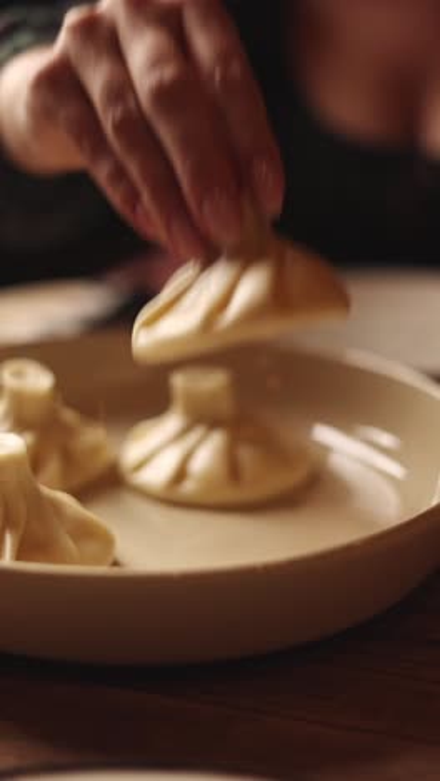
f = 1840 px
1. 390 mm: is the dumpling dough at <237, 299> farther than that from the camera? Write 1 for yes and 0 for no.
1
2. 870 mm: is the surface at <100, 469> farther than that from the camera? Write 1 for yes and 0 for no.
0
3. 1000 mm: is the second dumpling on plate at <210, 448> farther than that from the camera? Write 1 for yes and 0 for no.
0
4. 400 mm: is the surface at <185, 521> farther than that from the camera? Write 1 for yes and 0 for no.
1
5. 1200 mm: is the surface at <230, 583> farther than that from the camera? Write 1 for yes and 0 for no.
0
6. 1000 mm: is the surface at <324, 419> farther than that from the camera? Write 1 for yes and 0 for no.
0
